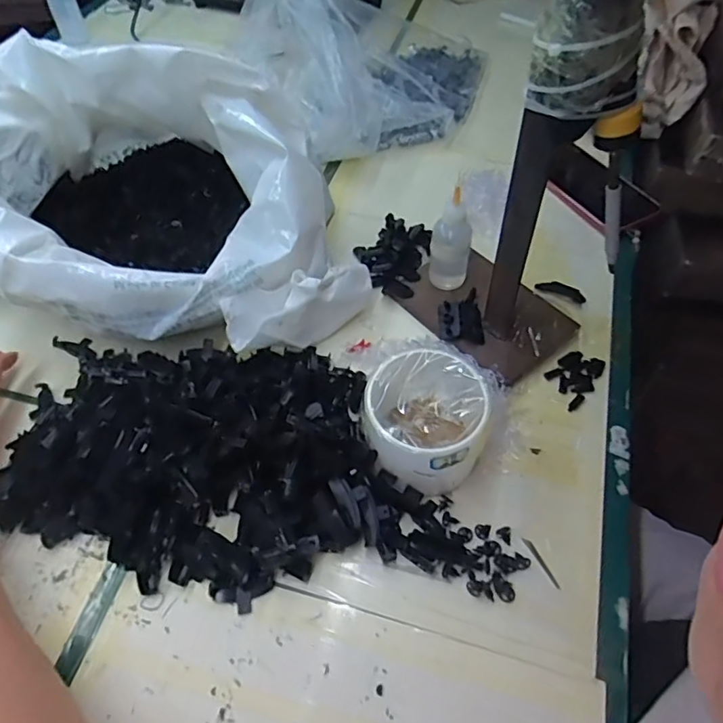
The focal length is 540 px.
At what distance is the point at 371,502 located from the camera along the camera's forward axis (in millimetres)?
379

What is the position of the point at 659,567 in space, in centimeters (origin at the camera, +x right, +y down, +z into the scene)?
(27.7, 19.2, 50.1)

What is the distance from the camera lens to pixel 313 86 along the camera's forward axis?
2.076 feet

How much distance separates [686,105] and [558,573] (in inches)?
22.27

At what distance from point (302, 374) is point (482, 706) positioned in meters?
0.26

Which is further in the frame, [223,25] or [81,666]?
[223,25]

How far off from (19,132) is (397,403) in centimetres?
39.3

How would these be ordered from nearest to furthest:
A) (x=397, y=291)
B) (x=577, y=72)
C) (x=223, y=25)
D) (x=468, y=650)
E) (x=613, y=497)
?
(x=577, y=72) < (x=468, y=650) < (x=613, y=497) < (x=397, y=291) < (x=223, y=25)

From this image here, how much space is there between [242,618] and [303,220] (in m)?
0.31

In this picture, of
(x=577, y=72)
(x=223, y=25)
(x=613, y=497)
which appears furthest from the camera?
(x=223, y=25)

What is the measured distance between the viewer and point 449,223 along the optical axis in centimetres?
46.4

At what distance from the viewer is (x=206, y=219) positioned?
1.873ft

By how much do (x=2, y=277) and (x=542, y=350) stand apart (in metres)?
0.44

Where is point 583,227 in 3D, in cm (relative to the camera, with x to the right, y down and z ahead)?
(23.8, -14.3, 57.7)

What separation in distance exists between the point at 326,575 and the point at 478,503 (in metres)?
0.12

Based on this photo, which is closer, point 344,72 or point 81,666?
point 81,666

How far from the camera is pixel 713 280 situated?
61.7 cm

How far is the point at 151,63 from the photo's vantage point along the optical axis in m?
0.44

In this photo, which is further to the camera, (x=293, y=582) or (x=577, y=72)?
(x=293, y=582)

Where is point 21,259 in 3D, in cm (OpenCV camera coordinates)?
(-24.7, -7.4, 39.1)

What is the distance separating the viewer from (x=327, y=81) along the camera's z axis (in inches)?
23.36

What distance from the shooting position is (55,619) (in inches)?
14.36

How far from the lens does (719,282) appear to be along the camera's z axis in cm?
61.8
